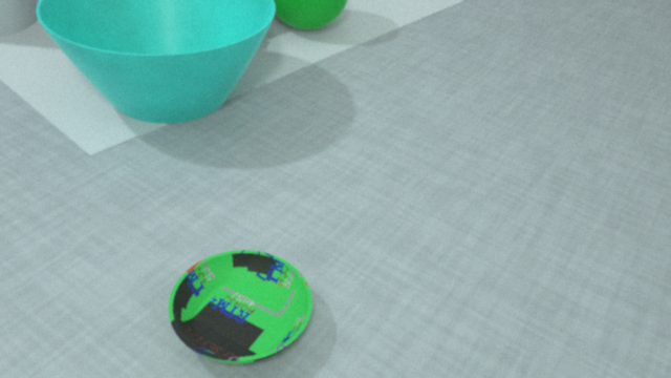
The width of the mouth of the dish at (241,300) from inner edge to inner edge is 5.4 centimeters.
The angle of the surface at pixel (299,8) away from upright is 12 degrees.
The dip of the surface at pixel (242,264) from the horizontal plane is 55 degrees.
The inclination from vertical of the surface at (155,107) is 29 degrees.
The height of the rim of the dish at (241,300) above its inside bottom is 1.0 centimeters.
